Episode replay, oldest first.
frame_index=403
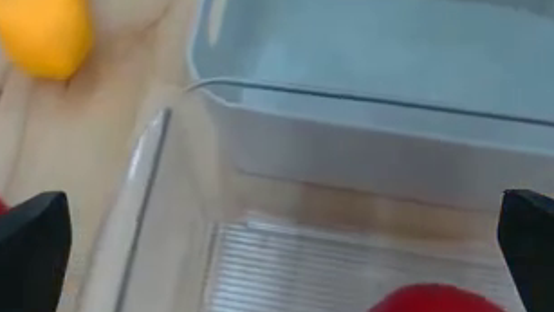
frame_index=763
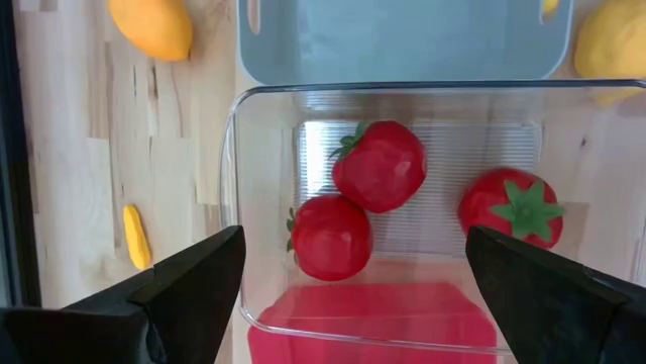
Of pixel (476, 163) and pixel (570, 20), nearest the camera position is pixel (570, 20).
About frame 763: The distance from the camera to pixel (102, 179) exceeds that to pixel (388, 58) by 6.0 cm.
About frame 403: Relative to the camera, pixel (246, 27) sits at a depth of 32.3 cm.
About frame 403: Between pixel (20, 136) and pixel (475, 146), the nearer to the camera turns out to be pixel (475, 146).
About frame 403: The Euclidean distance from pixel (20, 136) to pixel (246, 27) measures 13.6 cm.
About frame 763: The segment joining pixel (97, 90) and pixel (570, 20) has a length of 38.4 cm.
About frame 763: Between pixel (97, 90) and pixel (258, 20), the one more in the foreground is pixel (258, 20).
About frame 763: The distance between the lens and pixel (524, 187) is 22.3 cm.
